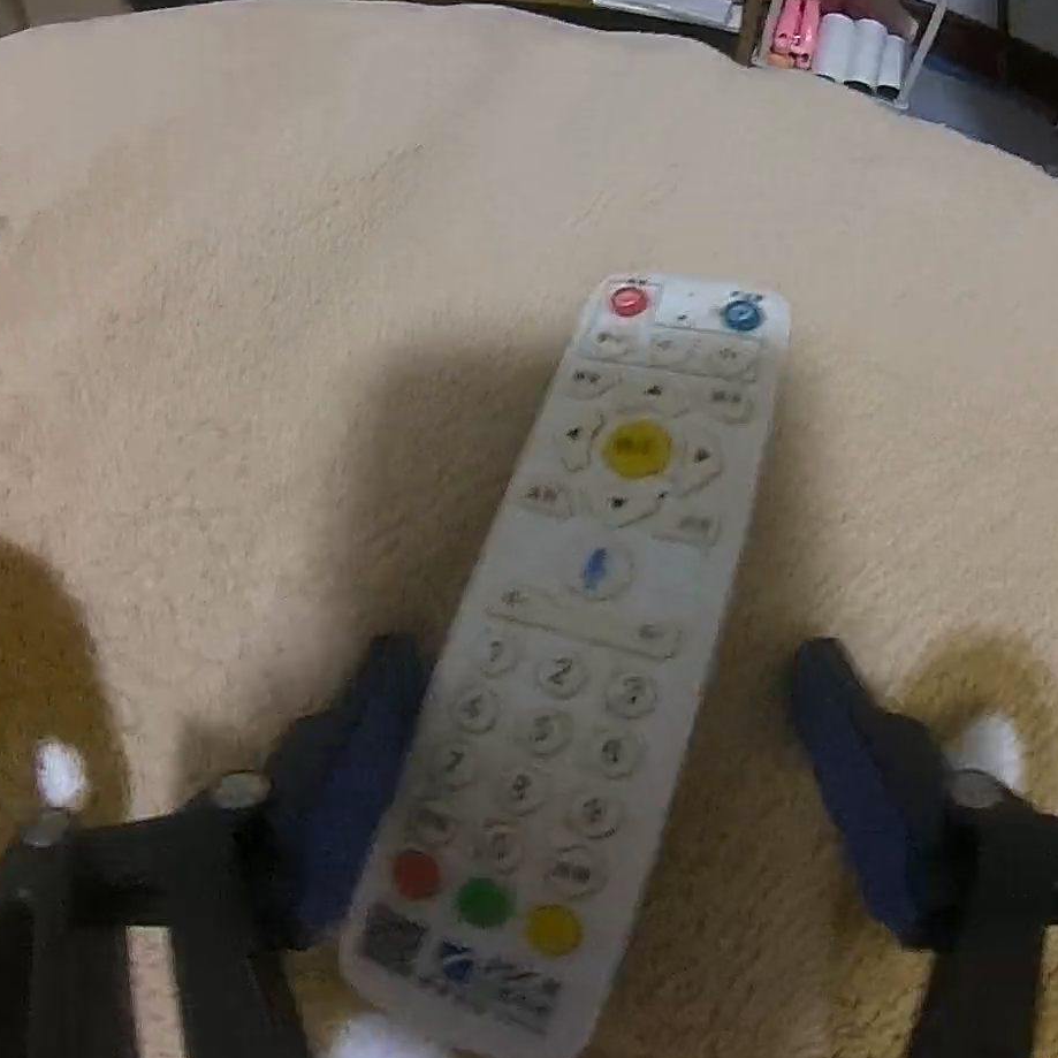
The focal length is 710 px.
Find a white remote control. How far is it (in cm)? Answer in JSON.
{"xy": [496, 899], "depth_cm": 8.7}
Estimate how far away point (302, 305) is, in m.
0.143
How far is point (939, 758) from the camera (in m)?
0.077
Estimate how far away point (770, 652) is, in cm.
12.1
